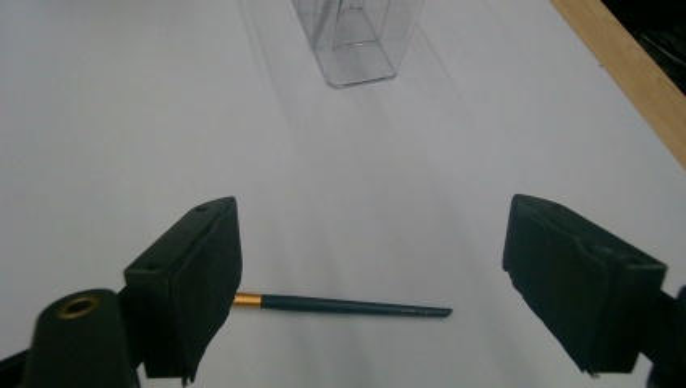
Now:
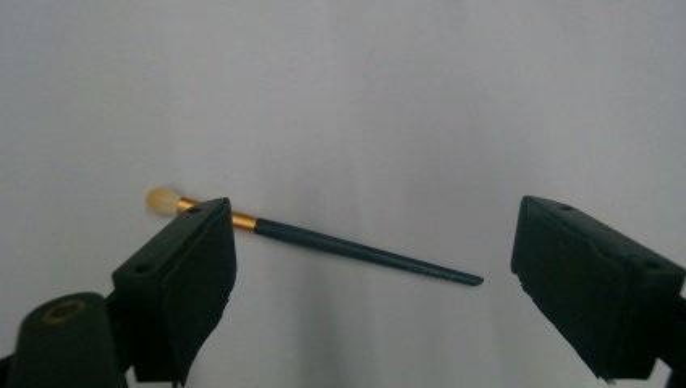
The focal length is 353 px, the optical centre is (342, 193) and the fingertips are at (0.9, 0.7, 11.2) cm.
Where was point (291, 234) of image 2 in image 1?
[292, 303]
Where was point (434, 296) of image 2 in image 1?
[416, 332]
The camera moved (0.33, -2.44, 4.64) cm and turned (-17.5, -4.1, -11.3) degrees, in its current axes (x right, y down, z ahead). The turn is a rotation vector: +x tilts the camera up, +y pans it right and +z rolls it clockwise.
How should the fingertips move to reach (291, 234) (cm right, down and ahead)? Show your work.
Match in image 1: (292, 303)
Lens distortion: small
Corrected for the turn = (292, 303) rotated by (17.5, 4.1, 11.3) degrees = (310, 183)
Disparity in y = 183 − 234 = -51 px
Pixels from centre = 183 − 193 = -10 px
Depth = (focal length × move down − pixels from centre × move ahead) ÷ disparity = (353 × (-2.44) − (-10) × 4.64) ÷ (-51) = (-861.32 − (-46.4)) ÷ (-51) = -814.92 ÷ (-51) = 16.0 cm
Right of the camera = (x − centre x) × depth ÷ focal length = (291 − 342) × 16.0 ÷ 353 = -2.3 cm
Down from the camera = (y − centre y) × depth ÷ focal length = (234 − 193) × 16.0 ÷ 353 = 1.9 cm
From the fingertips = (right, down, depth) − fingertips = (-2.3, 1.9, 16.0) − (0.9, 0.7, 11.2) = (-3.2, 1.2, 4.8) cm
Between the fingers? no
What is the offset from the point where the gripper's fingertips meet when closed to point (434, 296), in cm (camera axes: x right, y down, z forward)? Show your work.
Match in image 1: (416, 332)
Lens distortion: small
Corrected for the turn = (416, 332) rotated by (17.5, 4.1, 11.3) degrees = (419, 233)
Disparity in y = 233 − 296 = -63 px
Pixels from centre = 233 − 193 = 40 px
Depth = (focal length × move down − pixels from centre × move ahead) ÷ disparity = (353 × (-2.44) − 40 × 4.64) ÷ (-63) = (-861.32 − 185.6) ÷ (-63) = -1046.92 ÷ (-63) = 16.6 cm
Right of the camera = (x − centre x) × depth ÷ focal length = (434 − 342) × 16.6 ÷ 353 = 4.3 cm
Down from the camera = (y − centre y) × depth ÷ focal length = (296 − 193) × 16.6 ÷ 353 = 4.8 cm
From the fingertips = (right, down, depth) − fingertips = (4.3, 4.8, 16.6) − (0.9, 0.7, 11.2) = (3.4, 4.1, 5.4) cm
Between the fingers? no
